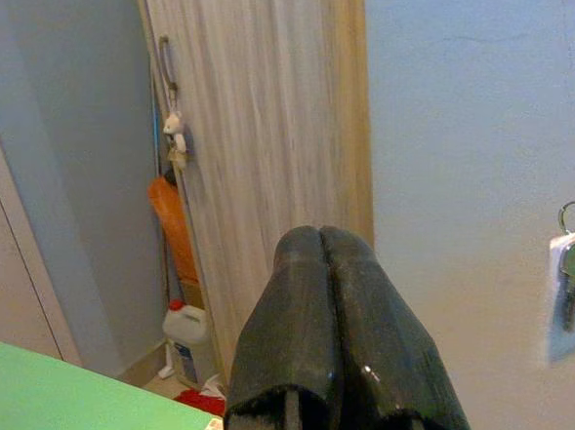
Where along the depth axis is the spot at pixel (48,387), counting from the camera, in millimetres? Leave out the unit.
515
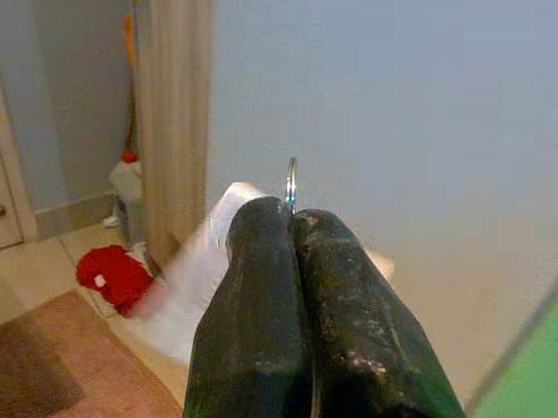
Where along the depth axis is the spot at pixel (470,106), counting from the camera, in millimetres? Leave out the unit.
217
